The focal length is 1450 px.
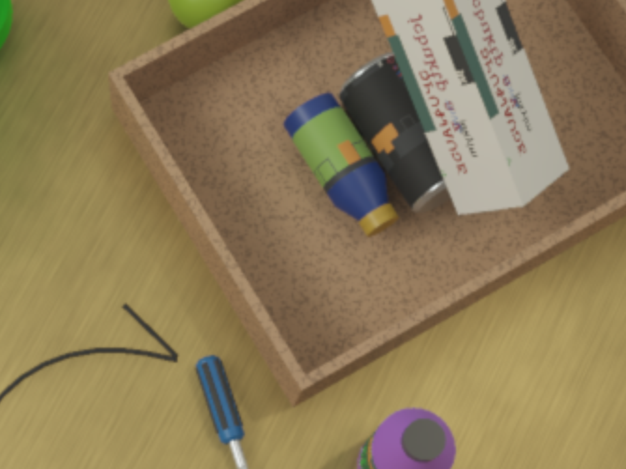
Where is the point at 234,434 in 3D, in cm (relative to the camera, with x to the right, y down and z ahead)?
(-6.2, 15.8, 114.2)

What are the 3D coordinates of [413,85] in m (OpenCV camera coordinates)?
(0.076, -0.114, 1.131)

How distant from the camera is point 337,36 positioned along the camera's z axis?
50.00 inches

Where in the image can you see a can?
[395,131]

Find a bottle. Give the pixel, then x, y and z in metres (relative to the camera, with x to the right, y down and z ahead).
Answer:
(406, 454), at (0.067, 0.158, 1.045)

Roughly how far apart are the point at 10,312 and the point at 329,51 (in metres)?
0.356

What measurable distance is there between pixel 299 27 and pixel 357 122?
0.379ft

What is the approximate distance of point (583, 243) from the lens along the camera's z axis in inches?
48.79

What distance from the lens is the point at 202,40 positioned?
1193 millimetres

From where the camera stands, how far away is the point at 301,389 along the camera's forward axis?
1.103 metres

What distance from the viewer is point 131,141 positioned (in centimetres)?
122.7

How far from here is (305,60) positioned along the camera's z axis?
4.136ft

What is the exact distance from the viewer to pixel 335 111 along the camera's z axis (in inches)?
47.29

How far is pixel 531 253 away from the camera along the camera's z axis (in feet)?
3.782
